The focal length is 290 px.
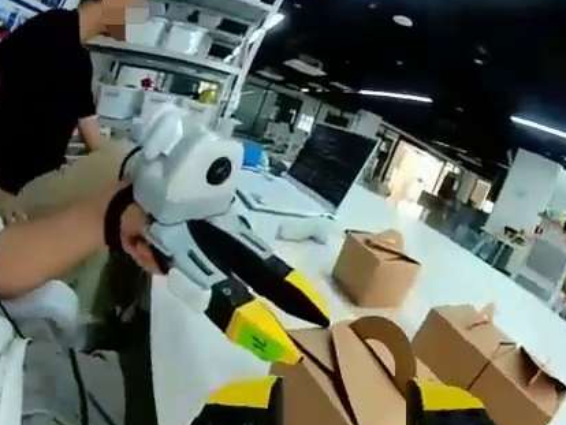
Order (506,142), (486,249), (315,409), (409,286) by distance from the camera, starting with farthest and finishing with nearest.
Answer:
1. (506,142)
2. (486,249)
3. (409,286)
4. (315,409)

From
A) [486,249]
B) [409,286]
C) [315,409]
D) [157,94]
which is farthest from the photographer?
[486,249]

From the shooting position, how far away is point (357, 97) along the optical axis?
5140 mm

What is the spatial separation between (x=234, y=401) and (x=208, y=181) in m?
0.153

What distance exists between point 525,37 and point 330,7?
2369 millimetres

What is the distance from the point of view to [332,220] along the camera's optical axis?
0.744 m

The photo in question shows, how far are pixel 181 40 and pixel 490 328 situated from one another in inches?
94.53

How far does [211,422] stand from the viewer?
68 millimetres

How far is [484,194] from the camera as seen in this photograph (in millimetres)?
4285

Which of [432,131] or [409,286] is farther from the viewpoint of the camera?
[432,131]

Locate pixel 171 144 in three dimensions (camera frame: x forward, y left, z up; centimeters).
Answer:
(19.2, 8.1, 5.0)

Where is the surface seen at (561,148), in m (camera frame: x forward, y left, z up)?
(2.858, -4.238, 1.234)

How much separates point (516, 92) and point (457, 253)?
318.3 centimetres

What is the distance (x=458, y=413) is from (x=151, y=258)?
0.738ft

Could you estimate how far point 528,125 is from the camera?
2859mm

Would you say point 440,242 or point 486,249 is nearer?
point 440,242

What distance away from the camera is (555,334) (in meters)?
0.463

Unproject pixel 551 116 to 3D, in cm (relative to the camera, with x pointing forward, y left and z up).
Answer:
(232.6, -329.0, 141.6)

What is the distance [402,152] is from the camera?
4.866 metres

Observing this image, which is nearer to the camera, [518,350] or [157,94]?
[518,350]

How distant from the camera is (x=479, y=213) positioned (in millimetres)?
4112

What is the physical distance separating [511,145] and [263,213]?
5384 mm

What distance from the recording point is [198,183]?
19.9cm
